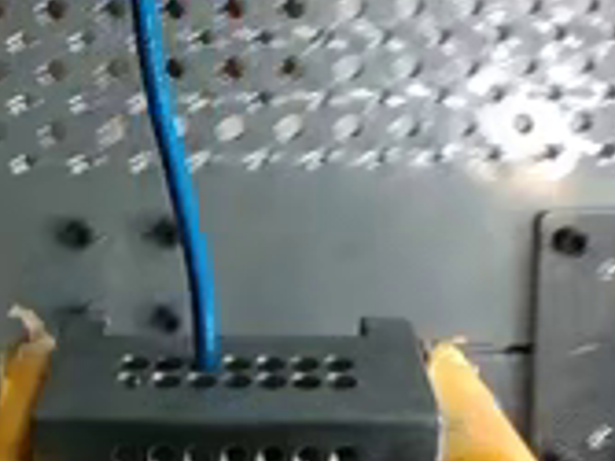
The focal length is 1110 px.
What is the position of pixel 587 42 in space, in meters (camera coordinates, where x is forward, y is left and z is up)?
(0.387, -0.095, 0.064)

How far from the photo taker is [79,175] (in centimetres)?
37.0

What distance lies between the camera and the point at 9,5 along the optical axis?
1.174 feet

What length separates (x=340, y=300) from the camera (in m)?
0.39

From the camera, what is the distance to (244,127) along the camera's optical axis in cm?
37.5

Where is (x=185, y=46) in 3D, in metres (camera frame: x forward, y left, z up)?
(0.368, 0.041, 0.062)

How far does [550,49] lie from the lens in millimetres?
385

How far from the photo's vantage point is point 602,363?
1.316 feet

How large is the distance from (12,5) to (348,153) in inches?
4.82

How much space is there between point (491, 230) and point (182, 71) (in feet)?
0.40

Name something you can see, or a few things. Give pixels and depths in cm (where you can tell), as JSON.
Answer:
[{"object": "bolted plate", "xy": [609, 330], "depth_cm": 39.9}, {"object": "blue cable", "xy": [167, 108]}, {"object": "grey connector block", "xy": [237, 381]}]

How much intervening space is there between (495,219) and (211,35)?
0.12 metres

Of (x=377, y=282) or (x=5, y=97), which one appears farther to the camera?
(x=377, y=282)

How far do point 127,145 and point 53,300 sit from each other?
0.194 feet

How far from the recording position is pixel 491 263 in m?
0.40

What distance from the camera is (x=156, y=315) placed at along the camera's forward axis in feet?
1.25

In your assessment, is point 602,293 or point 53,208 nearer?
point 53,208
